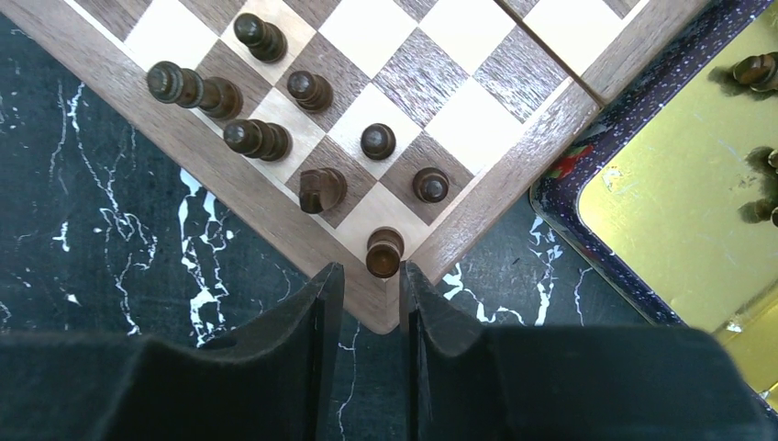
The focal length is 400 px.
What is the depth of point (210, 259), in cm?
21.2
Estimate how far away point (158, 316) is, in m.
0.218
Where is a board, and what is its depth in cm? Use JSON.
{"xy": [441, 69], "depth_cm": 16.8}
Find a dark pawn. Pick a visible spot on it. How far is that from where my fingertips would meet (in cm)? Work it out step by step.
Where the fingertips would meet: at (368, 271), depth ≈ 14.9 cm
Dark pawn: at (258, 34), depth ≈ 14.5 cm
Ahead = object depth - fingertip depth = 14.5 - 14.9 = -0.4 cm
Right of the fingertips ≈ -4.0 cm
Down from the fingertips ≈ -8.7 cm
Total distance = √(ahead² + right² + down²) = √((-0.4)² + (-4.0)² + (-8.7)²) = 9.6 cm
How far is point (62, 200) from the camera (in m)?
0.209
